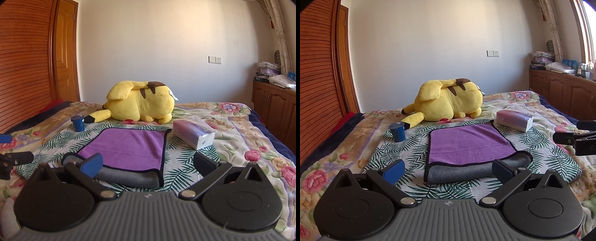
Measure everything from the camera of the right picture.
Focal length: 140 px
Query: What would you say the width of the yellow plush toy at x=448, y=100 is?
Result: I'd estimate 22 cm.
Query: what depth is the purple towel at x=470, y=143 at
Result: Depth: 47 cm.
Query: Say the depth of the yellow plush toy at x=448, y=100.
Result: It's about 72 cm away.
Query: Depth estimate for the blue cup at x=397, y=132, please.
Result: About 51 cm.
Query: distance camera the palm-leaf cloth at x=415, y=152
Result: Estimated at 46 cm.
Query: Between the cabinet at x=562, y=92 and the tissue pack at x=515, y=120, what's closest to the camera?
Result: The closer one is the tissue pack.
